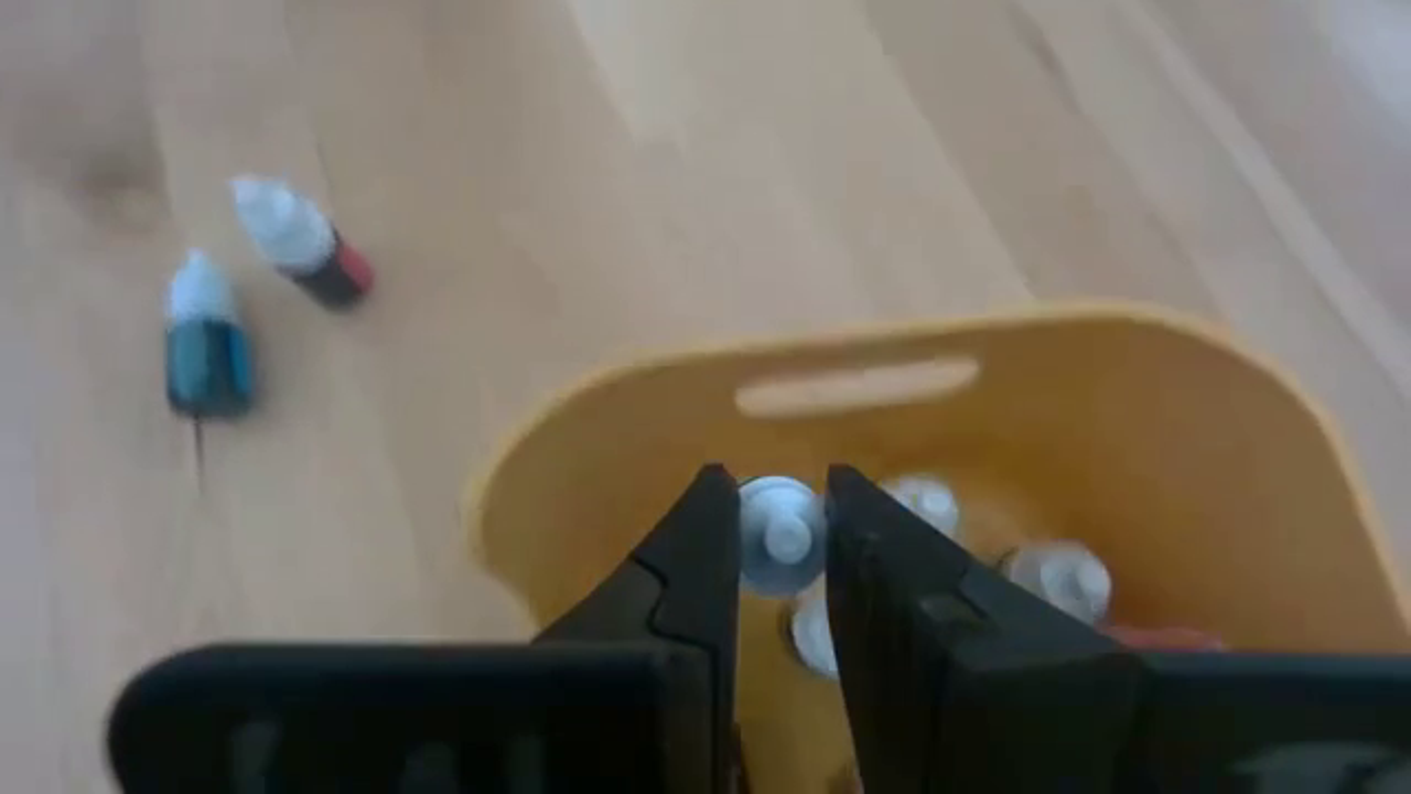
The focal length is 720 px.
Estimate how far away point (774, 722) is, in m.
0.173
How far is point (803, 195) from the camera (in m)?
0.224
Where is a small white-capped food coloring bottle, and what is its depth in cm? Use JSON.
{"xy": [777, 526], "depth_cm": 9.5}
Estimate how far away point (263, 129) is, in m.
0.232
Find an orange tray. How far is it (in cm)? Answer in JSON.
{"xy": [882, 367], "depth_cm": 13.3}
